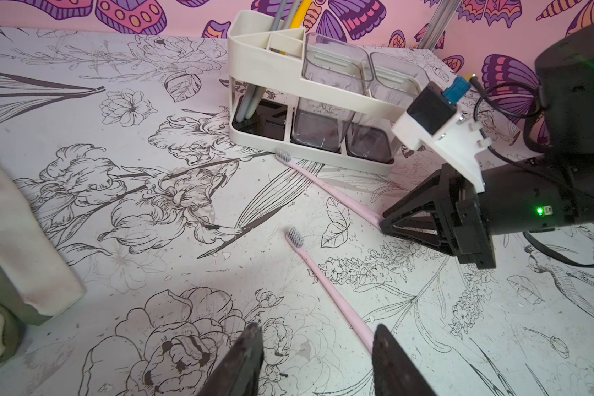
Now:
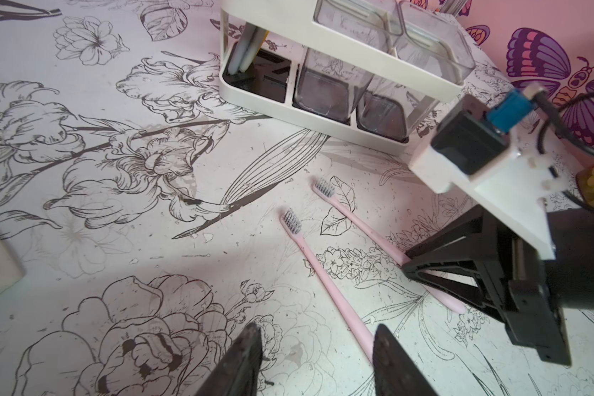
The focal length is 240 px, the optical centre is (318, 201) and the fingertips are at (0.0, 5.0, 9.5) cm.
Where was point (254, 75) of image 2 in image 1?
[257, 120]
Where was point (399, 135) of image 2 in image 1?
[385, 158]
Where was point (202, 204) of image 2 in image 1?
[220, 228]
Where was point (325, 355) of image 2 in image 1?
[331, 350]
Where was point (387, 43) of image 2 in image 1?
[362, 87]
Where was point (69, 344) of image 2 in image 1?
[121, 346]
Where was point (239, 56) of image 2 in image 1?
[245, 106]
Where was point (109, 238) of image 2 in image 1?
[148, 260]
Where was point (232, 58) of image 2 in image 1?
[239, 108]
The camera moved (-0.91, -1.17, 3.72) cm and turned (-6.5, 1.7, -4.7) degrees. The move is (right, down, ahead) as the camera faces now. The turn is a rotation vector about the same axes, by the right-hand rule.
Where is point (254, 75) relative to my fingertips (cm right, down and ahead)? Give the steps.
Same point in image 1: (257, 120)
Lens distortion: small
Without the rotation = (257, 120) rotated by (6.5, -1.7, 4.7) degrees = (255, 82)
Shift in y = 82 − 75 = 7 px, too small to triangulate
Depth by eye ≈ 25.5 cm
Right of the camera ≈ -6.8 cm
Down from the camera ≈ -12.6 cm
From the fingertips = (right, down, depth) − fingertips = (-6.8, -12.6, 25.5) − (0.0, 5.0, 9.5) = (-6.8, -17.6, 16.0) cm
Is that point where the fingertips would close? no
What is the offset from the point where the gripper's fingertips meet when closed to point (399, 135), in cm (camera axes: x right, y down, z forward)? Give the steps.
Same point in image 1: (385, 158)
Lens distortion: small
Without the rotation = (385, 158) rotated by (6.5, -1.7, 4.7) degrees = (383, 135)
Shift in x = 383 − 399 = -16 px
Pixels from centre = 383 − 318 = 65 px
Depth = (focal length × move right − pixels from centre × move ahead) ÷ shift = (240 × (-0.91) − 65 × 3.72) ÷ (-16) = (-218.4 − 241.8) ÷ (-16) = -460.2 ÷ (-16) = 28.8 cm
Right of the camera ≈ 9.7 cm
Down from the camera ≈ -7.5 cm
From the fingertips = (right, down, depth) − fingertips = (9.7, -7.5, 28.8) − (0.0, 5.0, 9.5) = (9.7, -12.5, 19.3) cm
Is that point where the fingertips would close? no
